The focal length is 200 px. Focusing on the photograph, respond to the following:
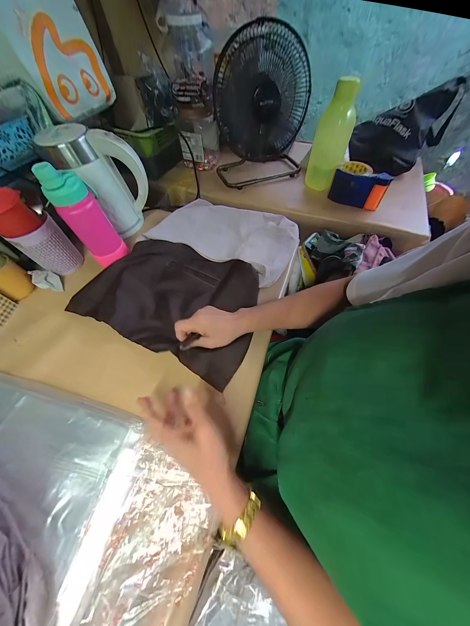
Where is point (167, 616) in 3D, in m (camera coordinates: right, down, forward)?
(-0.071, 0.319, 0.214)

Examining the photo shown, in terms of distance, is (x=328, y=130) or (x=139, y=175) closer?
(x=139, y=175)

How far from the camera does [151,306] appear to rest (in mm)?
437

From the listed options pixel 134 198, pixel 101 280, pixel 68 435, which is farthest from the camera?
pixel 134 198

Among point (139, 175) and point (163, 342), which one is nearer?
point (163, 342)

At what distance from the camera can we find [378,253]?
20.25 inches

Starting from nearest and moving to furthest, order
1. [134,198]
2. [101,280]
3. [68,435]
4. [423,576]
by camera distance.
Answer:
[423,576] → [68,435] → [101,280] → [134,198]

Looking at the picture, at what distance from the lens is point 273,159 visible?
0.781m

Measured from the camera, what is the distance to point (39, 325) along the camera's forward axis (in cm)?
43.1

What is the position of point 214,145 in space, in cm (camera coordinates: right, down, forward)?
(-7.6, -63.4, 77.1)

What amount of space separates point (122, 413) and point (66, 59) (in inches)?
30.64

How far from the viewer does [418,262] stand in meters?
0.222

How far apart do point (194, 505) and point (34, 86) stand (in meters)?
0.832

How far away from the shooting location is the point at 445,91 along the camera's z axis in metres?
0.678

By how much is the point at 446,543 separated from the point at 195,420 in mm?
214

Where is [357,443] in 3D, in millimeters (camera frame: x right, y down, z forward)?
(99, 105, 164)

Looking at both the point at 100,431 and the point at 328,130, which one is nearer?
the point at 100,431

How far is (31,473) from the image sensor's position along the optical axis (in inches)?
11.25

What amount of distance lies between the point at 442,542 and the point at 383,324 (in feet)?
0.518

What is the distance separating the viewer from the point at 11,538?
9.49 inches

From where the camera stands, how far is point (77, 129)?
42.9cm

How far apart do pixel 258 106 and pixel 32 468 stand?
89.2 centimetres

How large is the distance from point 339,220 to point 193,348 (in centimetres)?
58.2
